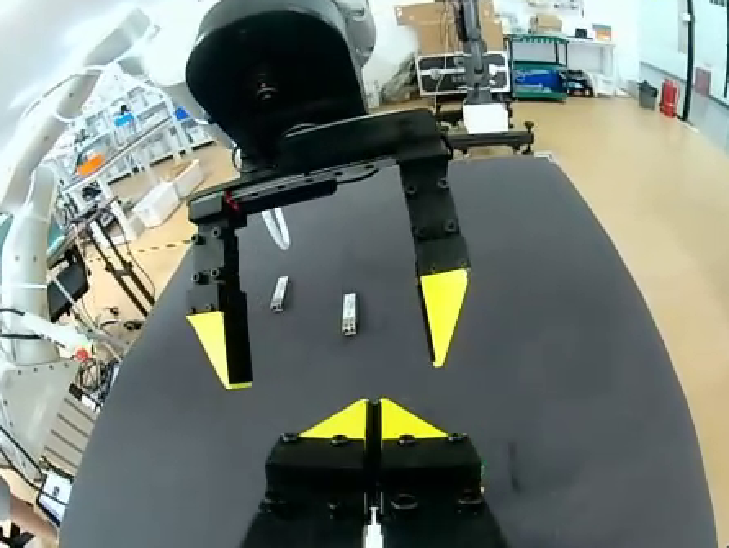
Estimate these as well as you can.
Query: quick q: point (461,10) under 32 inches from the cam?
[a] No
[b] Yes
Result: a
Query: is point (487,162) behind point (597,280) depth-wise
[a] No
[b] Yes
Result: b
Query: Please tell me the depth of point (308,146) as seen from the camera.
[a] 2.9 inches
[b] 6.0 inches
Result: b
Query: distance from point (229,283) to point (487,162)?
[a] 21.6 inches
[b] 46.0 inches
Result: a
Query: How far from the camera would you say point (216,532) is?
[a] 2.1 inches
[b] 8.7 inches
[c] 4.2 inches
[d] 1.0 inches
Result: b
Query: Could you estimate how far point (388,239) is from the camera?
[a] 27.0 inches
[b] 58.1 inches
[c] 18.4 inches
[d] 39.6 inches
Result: c
